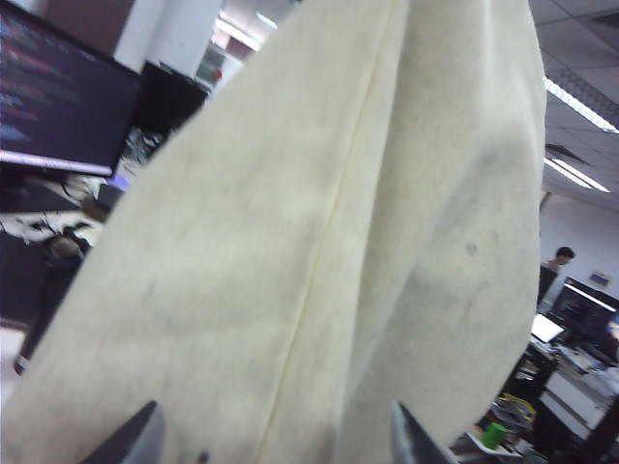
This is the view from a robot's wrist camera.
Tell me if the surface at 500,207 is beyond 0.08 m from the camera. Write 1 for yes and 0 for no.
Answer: 1
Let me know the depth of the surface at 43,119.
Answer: 1.2 m
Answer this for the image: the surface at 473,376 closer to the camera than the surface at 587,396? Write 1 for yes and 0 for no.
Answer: 1
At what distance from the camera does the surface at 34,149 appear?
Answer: 1.2 m
